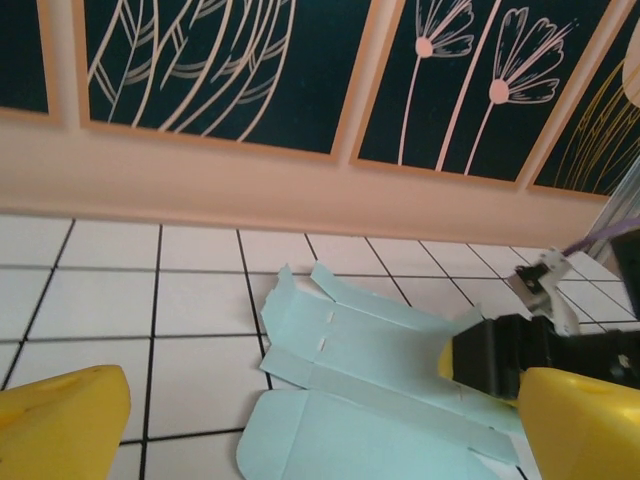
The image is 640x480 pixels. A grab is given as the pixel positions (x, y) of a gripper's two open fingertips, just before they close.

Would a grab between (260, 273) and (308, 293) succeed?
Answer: Yes

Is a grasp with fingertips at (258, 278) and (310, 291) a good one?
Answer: Yes

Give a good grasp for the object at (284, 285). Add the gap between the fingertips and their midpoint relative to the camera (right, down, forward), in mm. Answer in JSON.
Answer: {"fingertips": [[268, 280], [299, 291]], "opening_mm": 39, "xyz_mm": [-41, 51, 465]}

